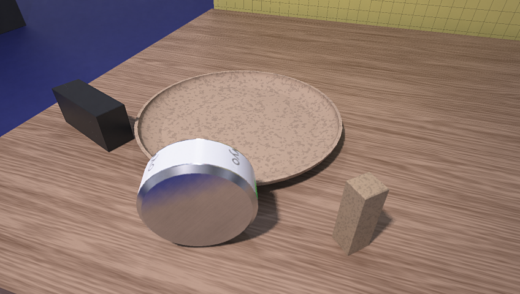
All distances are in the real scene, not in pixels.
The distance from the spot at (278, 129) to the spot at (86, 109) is 20.6cm.
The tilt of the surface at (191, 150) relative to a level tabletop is 2 degrees.
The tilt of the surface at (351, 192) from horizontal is 90 degrees.
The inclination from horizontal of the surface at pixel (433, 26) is 90 degrees.
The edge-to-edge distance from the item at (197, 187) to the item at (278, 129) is 1.6cm.
